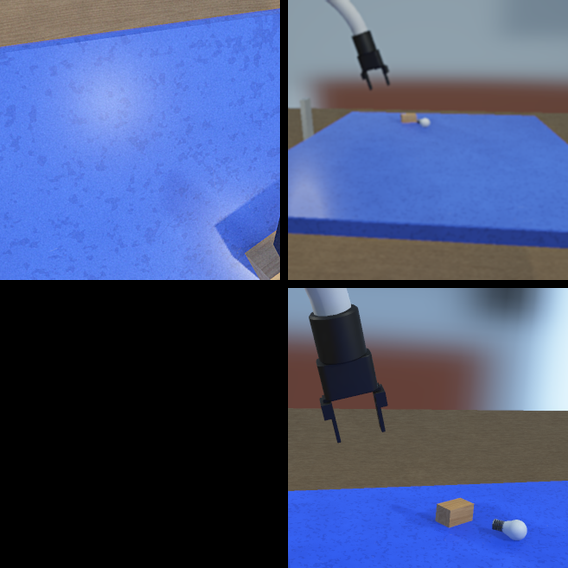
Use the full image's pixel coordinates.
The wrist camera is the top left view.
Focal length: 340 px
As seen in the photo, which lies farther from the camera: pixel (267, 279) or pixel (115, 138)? pixel (267, 279)
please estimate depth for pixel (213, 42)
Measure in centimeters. approx. 18.8 centimetres
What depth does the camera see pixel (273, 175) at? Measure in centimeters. approx. 22.8 centimetres
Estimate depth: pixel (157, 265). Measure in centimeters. approx. 22.1 centimetres
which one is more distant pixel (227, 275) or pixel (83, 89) pixel (227, 275)
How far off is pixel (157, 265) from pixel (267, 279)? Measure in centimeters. approx. 7.3 centimetres
